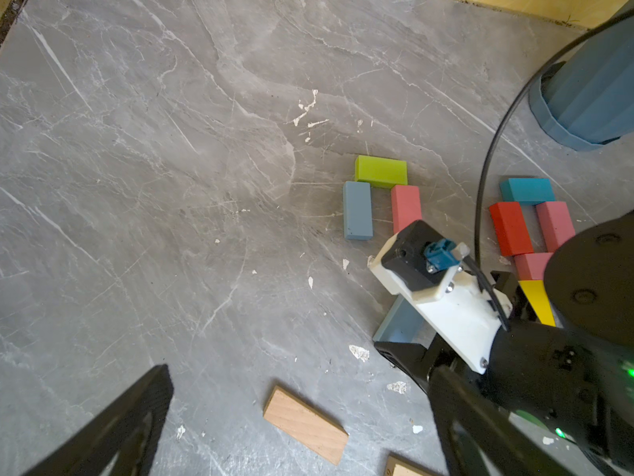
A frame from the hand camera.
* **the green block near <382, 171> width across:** 0.034 meters
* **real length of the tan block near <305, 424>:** 0.079 meters
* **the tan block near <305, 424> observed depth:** 0.234 meters
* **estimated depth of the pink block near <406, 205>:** 0.305 meters
